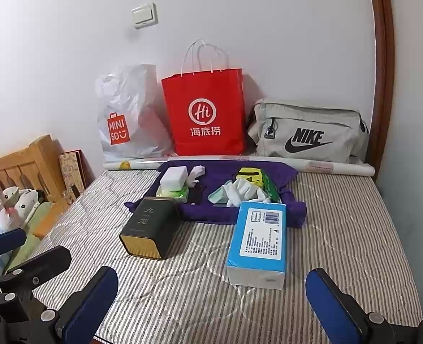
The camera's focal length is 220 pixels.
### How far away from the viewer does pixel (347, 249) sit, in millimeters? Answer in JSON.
{"answer_mm": 359}

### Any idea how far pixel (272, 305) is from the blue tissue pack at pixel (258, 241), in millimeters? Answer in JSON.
{"answer_mm": 107}

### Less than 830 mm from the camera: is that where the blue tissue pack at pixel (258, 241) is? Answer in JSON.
{"answer": true}

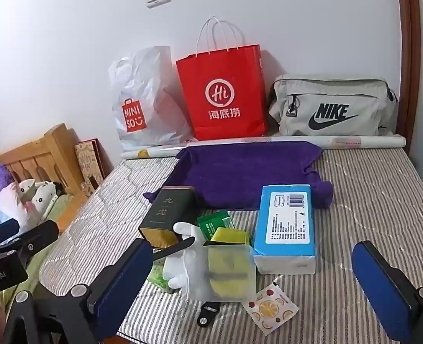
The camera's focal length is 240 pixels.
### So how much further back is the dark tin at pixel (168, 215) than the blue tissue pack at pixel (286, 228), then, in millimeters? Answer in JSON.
{"answer_mm": 82}

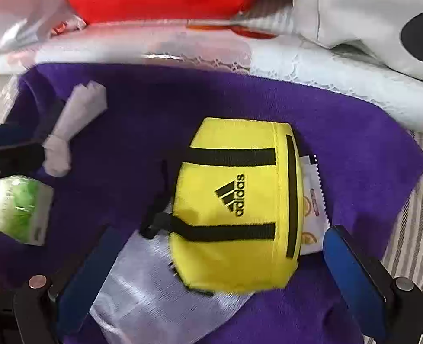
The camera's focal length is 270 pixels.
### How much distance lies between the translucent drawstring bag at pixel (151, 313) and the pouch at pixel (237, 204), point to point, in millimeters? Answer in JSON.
{"answer_mm": 94}

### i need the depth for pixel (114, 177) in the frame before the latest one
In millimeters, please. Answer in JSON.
{"answer_mm": 718}

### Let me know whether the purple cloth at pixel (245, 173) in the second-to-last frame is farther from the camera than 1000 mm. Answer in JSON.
{"answer": false}

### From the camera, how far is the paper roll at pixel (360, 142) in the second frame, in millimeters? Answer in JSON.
{"answer_mm": 531}

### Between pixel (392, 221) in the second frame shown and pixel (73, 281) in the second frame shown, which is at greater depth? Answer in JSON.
{"answer": "pixel (73, 281) in the second frame shown"}

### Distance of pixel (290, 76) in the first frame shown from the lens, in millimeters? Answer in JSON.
{"answer_mm": 658}

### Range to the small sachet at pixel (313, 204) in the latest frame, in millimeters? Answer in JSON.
{"answer_mm": 162}

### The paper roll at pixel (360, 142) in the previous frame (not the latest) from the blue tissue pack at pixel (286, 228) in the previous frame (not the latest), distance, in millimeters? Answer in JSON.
{"answer_mm": 377}

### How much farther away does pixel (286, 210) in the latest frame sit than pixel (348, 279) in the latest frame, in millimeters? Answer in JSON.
{"answer_mm": 58}

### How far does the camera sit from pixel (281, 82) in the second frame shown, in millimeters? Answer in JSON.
{"answer_mm": 612}

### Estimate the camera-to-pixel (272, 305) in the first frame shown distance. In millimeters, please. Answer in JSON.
{"answer_mm": 290}

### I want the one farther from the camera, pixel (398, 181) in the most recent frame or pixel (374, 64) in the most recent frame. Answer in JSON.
{"answer": "pixel (374, 64) in the most recent frame"}

